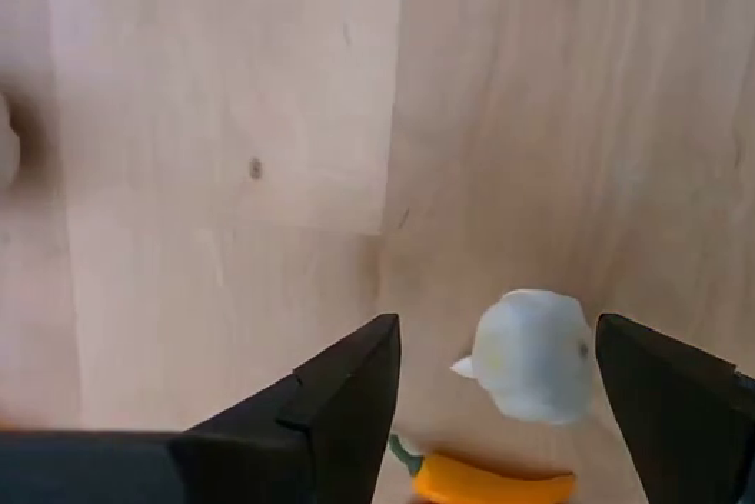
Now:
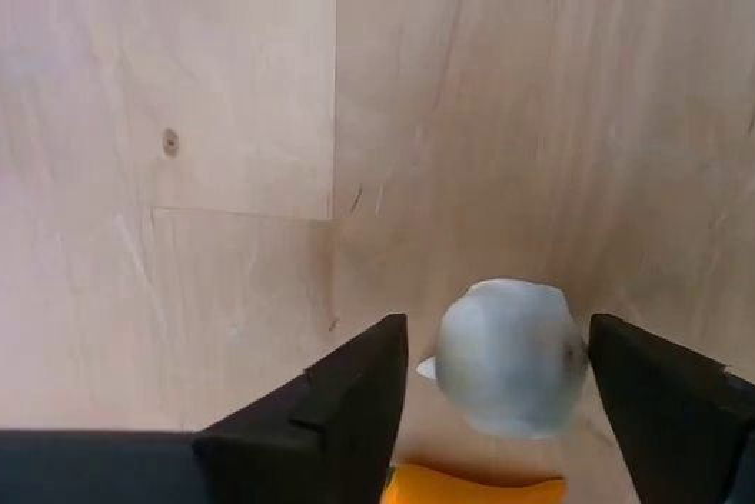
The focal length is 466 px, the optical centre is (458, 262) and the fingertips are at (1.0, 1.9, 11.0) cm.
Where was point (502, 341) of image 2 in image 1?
[524, 335]
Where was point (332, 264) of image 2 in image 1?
[379, 272]
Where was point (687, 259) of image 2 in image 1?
[684, 274]
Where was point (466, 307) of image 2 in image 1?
[497, 312]
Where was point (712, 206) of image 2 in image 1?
[705, 229]
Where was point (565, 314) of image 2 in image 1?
[581, 320]
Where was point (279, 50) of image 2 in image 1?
[351, 93]
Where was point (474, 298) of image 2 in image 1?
[503, 304]
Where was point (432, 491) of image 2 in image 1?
[460, 478]
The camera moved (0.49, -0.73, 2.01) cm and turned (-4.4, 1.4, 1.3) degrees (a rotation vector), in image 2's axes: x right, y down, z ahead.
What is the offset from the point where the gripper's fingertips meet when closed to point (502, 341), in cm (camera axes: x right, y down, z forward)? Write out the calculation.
In image 1: (524, 335)
Lens distortion: small
Without the rotation = (524, 335) rotated by (4.4, -1.4, -1.3) degrees = (513, 297)
Shift in y = 297 − 341 = -44 px
Pixels from centre = 297 − 262 = 35 px
Depth = (focal length × move down − pixels from centre × move ahead) / shift = (466 × (-0.73) − 35 × 2.01) / (-44) = (-340.18 − 70.35) / (-44) = -410.53 / (-44) = 9.3 cm
Right of the camera = (x − centre x) × depth / focal length = (502 − 458) × 9.3 / 466 = 0.9 cm
Down from the camera = (y − centre y) × depth / focal length = (341 − 262) × 9.3 / 466 = 1.6 cm
Offset = (right, down, depth) − fingertips = (0.9, 1.6, 9.3) − (1.0, 1.9, 11.0) = (-0.1, -0.3, -1.7) cm
Would closing now pinch that exact spot? yes
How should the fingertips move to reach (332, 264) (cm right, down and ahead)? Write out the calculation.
In image 1: (379, 272)
Lens distortion: small
Without the rotation = (379, 272) rotated by (4.4, -1.4, -1.3) degrees = (367, 238)
Shift in x = 367 − 332 = 35 px
Pixels from centre = 367 − 458 = -91 px
Depth = (focal length × move right − pixels from centre × move ahead) / shift = (466 × 0.49 − (-91) × 2.01) / 35 = (228.34 − (-182.91)) / 35 = 411.25 / 35 = 11.8 cm
Right of the camera = (x − centre x) × depth / focal length = (332 − 458) × 11.8 / 466 = -3.2 cm
Down from the camera = (y − centre y) × depth / focal length = (264 − 262) × 11.8 / 466 = 0.1 cm
Offset = (right, down, depth) − fingertips = (-3.2, 0.1, 11.8) − (1.0, 1.9, 11.0) = (-4.2, -1.8, 0.8) cm
Would closing now pinch that exact spot? maybe
